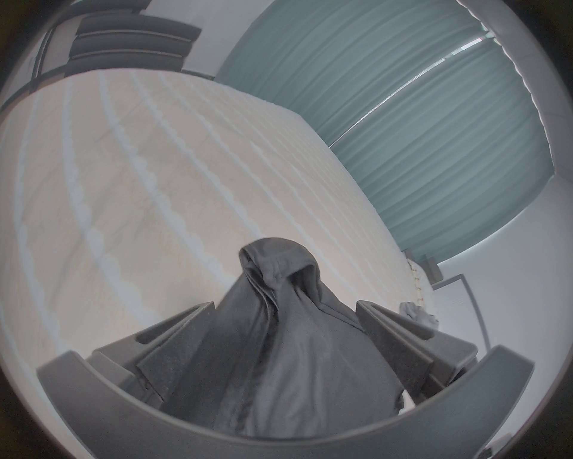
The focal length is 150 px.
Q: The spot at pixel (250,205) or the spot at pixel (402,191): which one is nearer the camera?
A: The spot at pixel (250,205).
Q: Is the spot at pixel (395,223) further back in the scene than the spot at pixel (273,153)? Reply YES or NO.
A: YES.
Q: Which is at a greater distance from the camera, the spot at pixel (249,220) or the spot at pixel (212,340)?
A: The spot at pixel (249,220).
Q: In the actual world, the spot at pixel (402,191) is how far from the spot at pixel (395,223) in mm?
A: 326 mm.
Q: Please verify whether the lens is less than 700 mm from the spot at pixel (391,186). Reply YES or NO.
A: NO.
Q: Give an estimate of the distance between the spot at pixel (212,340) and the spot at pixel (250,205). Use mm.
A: 172 mm.
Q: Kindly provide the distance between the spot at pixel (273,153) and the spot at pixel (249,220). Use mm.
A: 225 mm.
